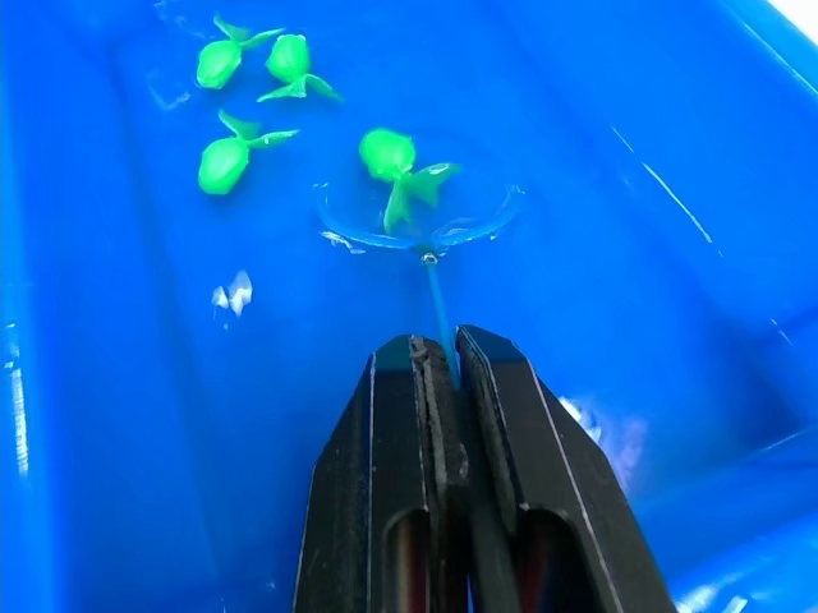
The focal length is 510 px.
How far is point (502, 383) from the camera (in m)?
0.071
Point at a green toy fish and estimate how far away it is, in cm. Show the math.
Position in the image: (288, 63)
Opposite edges: (298, 34), (299, 96)
Size in the image = sqrt((299 - 298)**2 + (96 - 34)**2) = 62 px
Physical size ~ 2.2 cm
Depth = focal length * physical size / size in the image = 510 * 2.2 / 62 = 18.1 cm
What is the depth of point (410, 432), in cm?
6.3
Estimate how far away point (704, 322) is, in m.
0.144
